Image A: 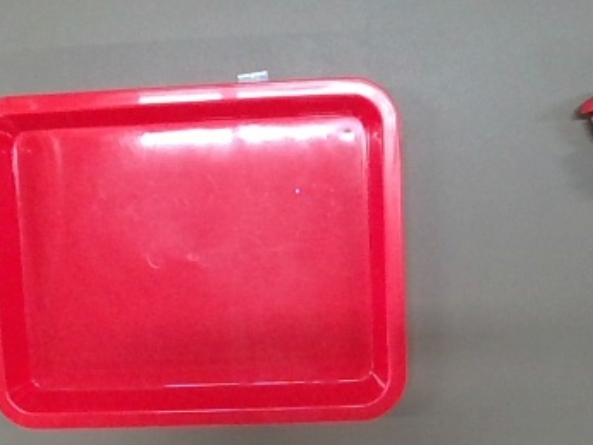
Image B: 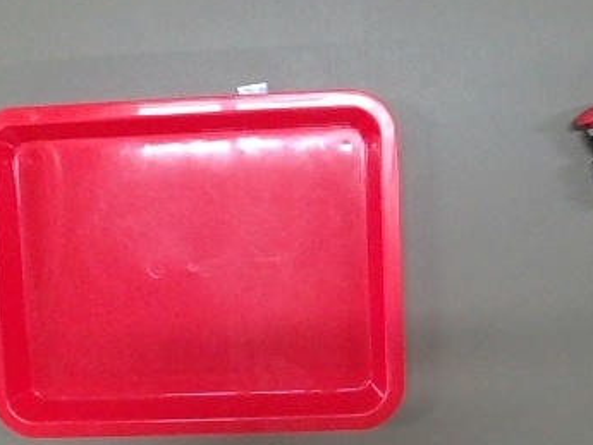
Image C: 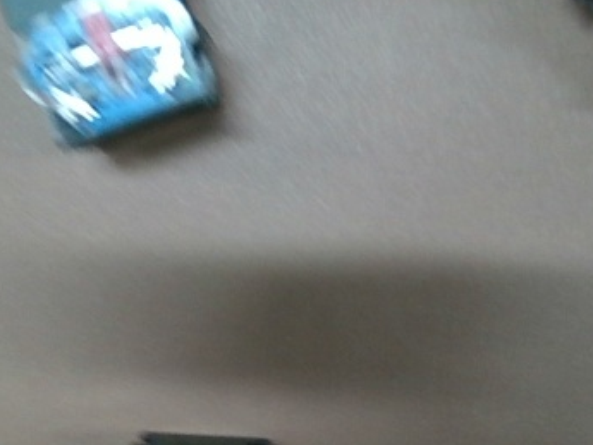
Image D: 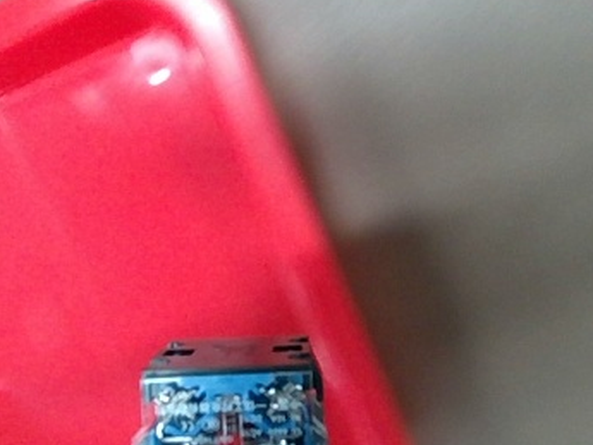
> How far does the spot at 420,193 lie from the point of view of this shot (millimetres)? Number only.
250
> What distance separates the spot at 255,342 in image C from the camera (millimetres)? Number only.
161
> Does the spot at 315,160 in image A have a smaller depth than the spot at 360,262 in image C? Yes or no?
No
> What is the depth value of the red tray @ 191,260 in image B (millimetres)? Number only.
539
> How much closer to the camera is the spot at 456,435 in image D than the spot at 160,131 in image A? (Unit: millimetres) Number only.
254
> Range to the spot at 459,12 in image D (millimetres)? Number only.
232
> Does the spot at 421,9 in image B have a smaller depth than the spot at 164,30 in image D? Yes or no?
No
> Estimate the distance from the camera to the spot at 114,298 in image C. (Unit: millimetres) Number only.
161
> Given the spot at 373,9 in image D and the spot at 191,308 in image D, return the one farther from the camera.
spot at 191,308 in image D
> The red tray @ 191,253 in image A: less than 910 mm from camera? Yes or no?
Yes
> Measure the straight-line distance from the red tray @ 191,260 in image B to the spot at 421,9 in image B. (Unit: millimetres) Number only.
269
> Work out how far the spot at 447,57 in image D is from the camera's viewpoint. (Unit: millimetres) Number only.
236
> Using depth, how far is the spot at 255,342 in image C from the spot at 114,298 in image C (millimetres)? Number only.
36
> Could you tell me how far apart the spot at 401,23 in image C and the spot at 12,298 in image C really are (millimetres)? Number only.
114
